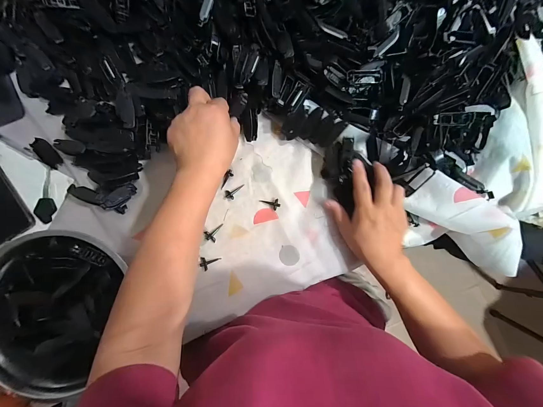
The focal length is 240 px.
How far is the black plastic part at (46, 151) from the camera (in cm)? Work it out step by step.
Edges: (35, 138), (60, 165)
Real size ≈ 5.5 cm
Apparent size = sqrt((60 - 35)^2 + (165 - 138)^2) = 37 px
Depth = focal length * real size / apparent size = 240 * 5.5 / 37 = 35.7 cm
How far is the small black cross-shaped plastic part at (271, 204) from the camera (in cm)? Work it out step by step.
Edges: (259, 200), (276, 210)
Real size ≈ 3.0 cm
Apparent size = sqrt((276 - 259)^2 + (210 - 200)^2) = 20 px
Depth = focal length * real size / apparent size = 240 * 3.0 / 20 = 36.0 cm
